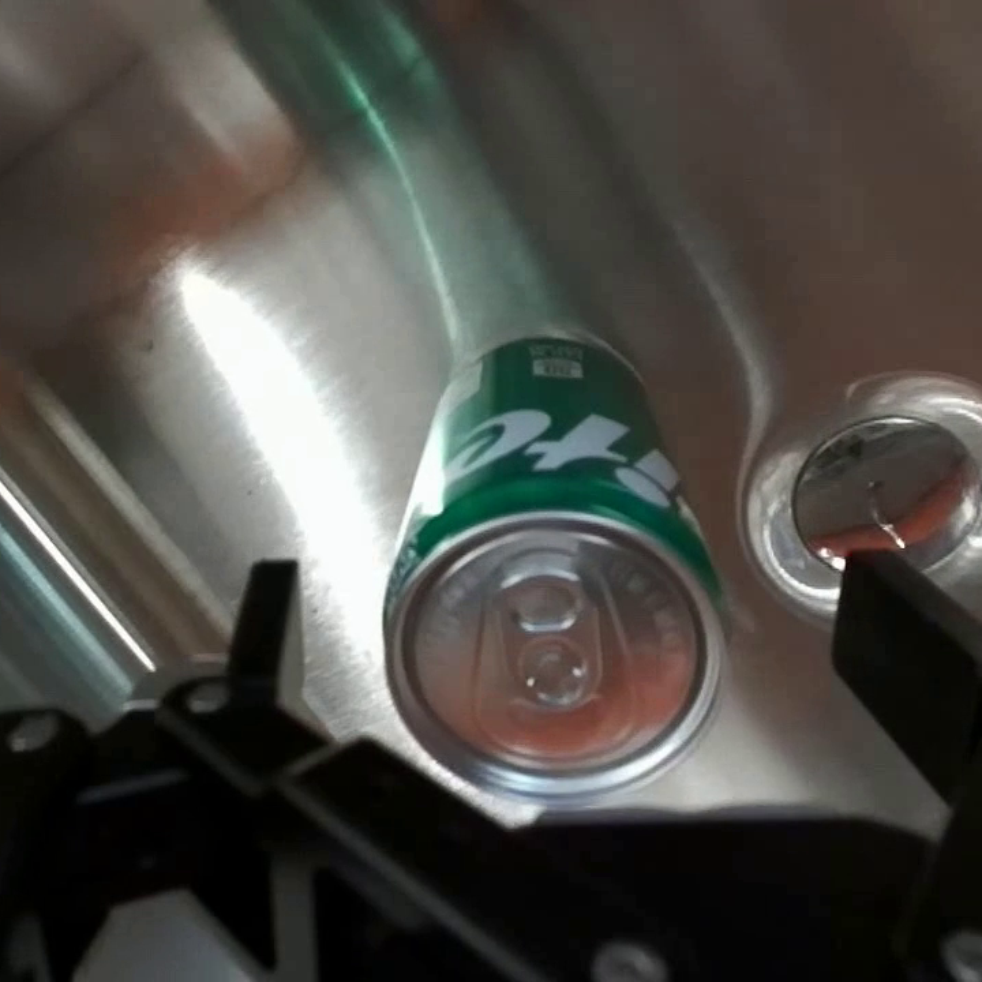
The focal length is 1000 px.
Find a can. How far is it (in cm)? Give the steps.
Pixel: (551, 598)
Edges: (390, 579), (708, 555)
Span in pixels = sqrt((708 - 390)^2 + (579 - 555)^2) = 319 px
True span ≈ 5.0 cm
Depth = focal length * true span / span in pixels = 1000 * 5.0 / 319 = 15.7 cm
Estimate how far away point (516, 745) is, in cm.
16.6
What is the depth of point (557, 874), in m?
0.079
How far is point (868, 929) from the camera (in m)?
0.083
